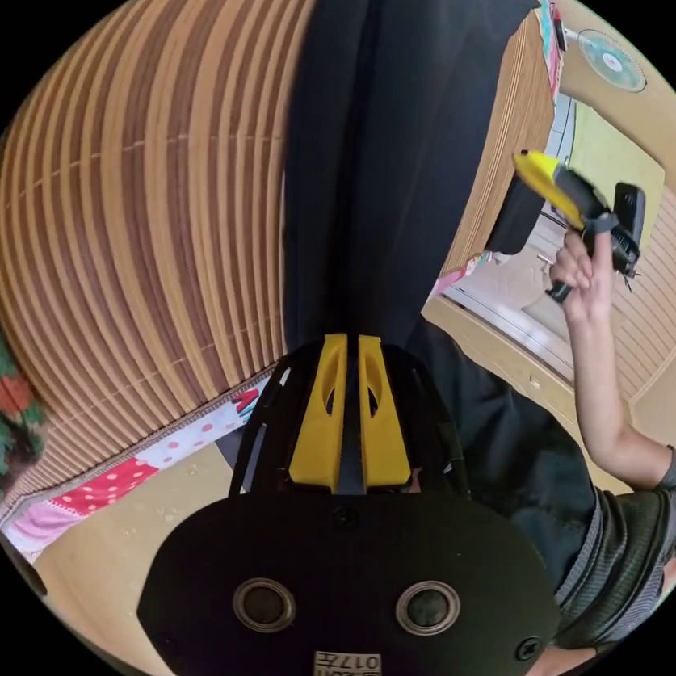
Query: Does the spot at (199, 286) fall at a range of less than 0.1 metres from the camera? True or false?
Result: False.
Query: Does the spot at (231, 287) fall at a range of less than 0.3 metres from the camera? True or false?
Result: True.
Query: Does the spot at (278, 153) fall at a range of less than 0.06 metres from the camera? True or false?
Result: False.
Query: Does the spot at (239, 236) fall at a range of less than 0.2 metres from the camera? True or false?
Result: True.
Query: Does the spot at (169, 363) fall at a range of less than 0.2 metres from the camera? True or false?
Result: True.
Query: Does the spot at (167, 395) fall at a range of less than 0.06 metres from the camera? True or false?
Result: False.
